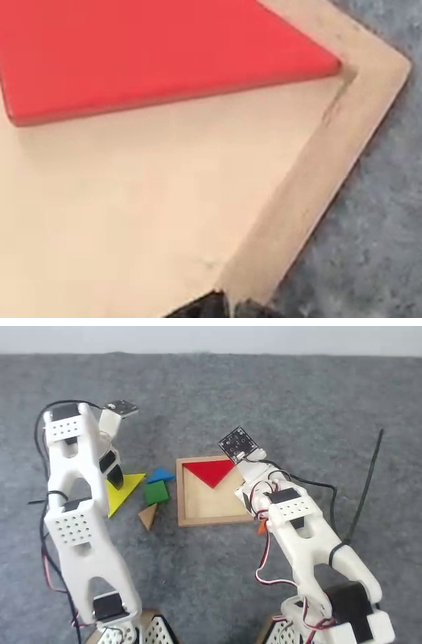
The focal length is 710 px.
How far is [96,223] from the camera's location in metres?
0.150

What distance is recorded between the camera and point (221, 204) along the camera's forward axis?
0.504 ft

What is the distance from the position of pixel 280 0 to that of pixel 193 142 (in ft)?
0.117

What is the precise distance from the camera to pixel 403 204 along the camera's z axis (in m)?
0.159

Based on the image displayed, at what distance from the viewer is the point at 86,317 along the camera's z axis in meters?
0.147

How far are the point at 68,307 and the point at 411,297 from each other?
74mm

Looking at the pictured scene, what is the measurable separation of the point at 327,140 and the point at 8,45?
6.7 cm

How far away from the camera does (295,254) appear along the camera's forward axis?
5.80 inches

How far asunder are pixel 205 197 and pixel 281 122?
2.4cm

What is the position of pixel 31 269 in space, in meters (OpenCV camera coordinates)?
(-0.036, 0.022, 0.148)

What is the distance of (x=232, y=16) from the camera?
0.502ft

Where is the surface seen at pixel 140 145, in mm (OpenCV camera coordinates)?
(-15, -3, 154)

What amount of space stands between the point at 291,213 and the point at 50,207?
0.162 ft

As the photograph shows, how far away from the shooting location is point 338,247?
15.6 cm

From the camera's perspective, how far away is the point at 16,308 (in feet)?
0.479

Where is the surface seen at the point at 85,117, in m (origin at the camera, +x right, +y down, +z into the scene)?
(-0.026, -0.009, 0.153)

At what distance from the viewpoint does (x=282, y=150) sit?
0.157m

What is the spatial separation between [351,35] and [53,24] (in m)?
0.062
